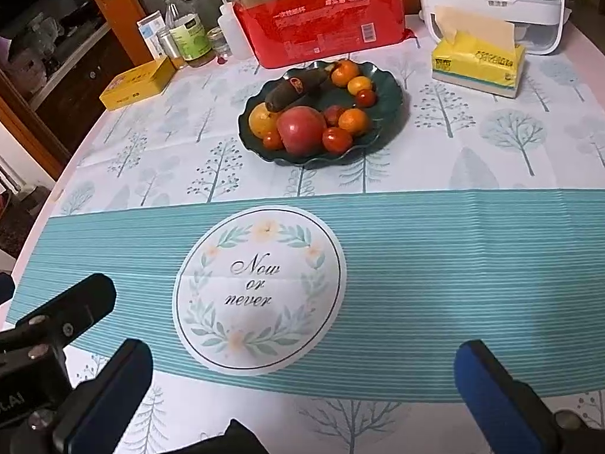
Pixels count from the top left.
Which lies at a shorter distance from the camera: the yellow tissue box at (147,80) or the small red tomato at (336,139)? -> The small red tomato is closer.
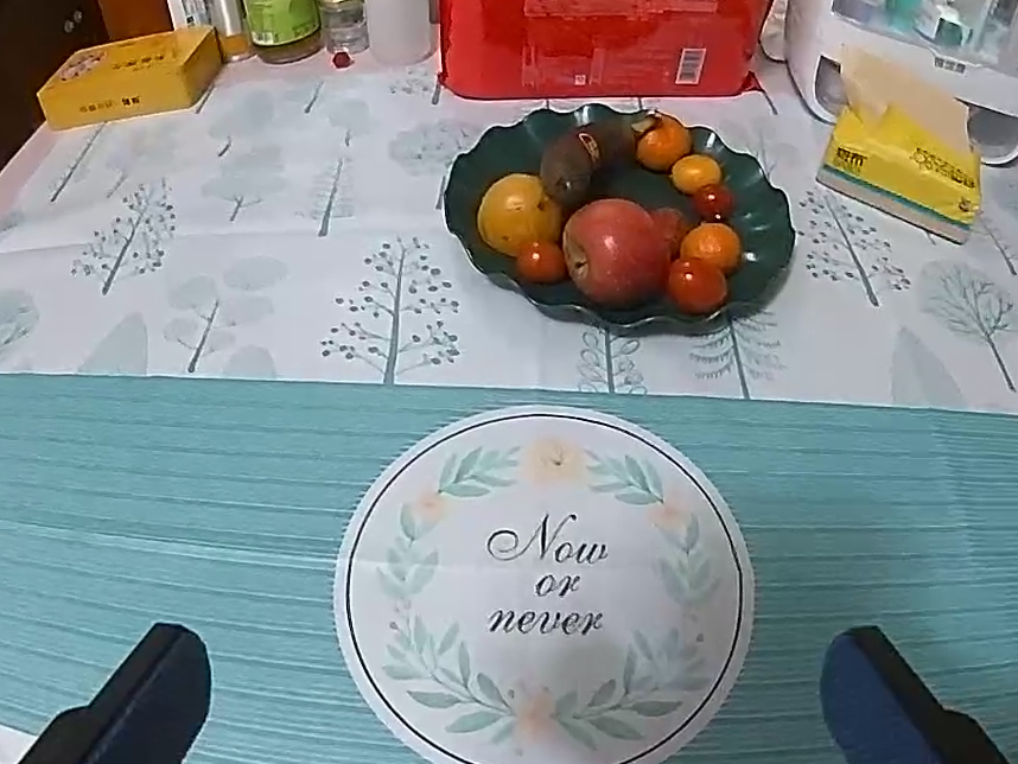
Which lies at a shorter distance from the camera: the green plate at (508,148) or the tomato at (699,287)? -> The tomato is closer.
